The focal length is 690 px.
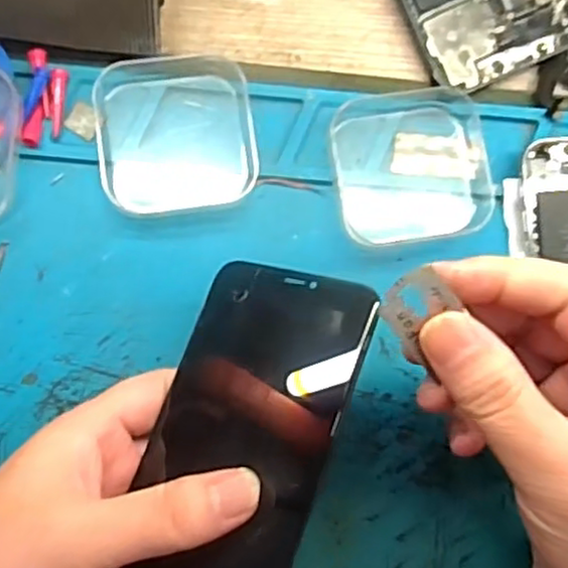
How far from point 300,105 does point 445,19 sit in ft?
0.246

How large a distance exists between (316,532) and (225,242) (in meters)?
0.127

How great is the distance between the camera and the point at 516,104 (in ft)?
1.053

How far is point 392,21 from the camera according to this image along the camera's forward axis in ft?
1.066

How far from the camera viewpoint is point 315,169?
30.0 centimetres

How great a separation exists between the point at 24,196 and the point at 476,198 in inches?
7.51

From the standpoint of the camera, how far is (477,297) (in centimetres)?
22.3

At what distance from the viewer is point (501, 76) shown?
0.320 metres

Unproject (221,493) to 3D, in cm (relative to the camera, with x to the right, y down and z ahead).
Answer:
(-2.1, 6.8, 21.6)

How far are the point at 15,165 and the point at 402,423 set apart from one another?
0.193 meters

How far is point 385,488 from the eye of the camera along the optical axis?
0.285 metres

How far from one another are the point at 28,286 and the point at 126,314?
1.65 inches

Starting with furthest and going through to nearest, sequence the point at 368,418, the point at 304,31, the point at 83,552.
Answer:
the point at 304,31, the point at 368,418, the point at 83,552

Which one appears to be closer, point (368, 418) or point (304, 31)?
point (368, 418)

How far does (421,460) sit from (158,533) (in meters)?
0.127

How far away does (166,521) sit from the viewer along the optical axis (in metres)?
0.207

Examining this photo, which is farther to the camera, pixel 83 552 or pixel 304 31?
pixel 304 31

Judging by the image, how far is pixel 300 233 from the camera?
298 millimetres

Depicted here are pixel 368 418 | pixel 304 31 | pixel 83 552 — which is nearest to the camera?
pixel 83 552

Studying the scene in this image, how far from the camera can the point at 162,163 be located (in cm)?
29.1

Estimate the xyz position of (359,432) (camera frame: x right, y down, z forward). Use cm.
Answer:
(3.0, 6.3, 28.8)

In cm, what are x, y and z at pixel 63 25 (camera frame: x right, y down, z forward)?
(-8.9, -10.3, 27.8)

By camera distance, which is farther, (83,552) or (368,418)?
(368,418)
